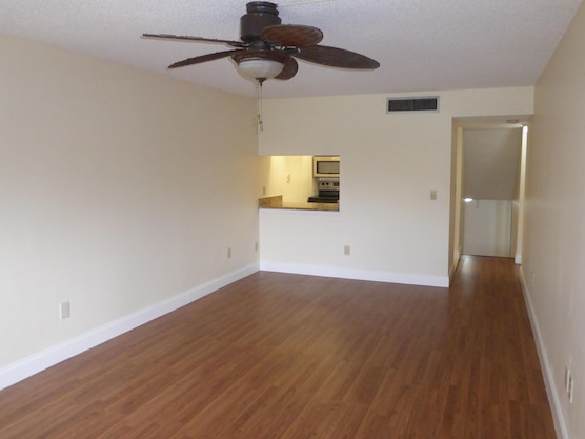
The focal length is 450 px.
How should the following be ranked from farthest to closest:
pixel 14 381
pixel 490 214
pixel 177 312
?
pixel 490 214 → pixel 177 312 → pixel 14 381

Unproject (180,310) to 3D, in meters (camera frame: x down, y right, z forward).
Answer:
(0.92, -1.14, 4.61)

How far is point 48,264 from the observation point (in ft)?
10.8

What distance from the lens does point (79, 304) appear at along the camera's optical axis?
3571 millimetres

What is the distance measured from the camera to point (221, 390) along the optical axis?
2.99m

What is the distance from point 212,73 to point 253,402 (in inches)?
112

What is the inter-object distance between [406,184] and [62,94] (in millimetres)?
3752

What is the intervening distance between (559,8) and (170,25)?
7.35 ft

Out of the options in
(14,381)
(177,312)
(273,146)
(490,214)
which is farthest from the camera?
(490,214)

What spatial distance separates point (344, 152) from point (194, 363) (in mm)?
3287

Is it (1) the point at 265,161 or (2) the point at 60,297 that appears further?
(1) the point at 265,161

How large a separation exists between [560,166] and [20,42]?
3.65 m

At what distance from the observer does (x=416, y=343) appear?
12.2 ft

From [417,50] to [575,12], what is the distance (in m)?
1.07

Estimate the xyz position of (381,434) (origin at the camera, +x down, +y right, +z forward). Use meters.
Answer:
(1.19, 0.49, 2.48)

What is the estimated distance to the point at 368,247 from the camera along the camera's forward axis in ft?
18.7

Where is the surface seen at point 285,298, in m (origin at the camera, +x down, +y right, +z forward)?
(0.88, -0.07, 4.99)

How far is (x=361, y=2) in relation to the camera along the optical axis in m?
2.29

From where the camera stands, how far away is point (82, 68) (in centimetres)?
346

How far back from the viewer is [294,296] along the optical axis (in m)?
5.07

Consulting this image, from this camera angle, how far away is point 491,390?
292 cm

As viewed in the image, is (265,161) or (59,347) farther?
(265,161)

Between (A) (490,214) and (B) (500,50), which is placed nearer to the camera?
(B) (500,50)
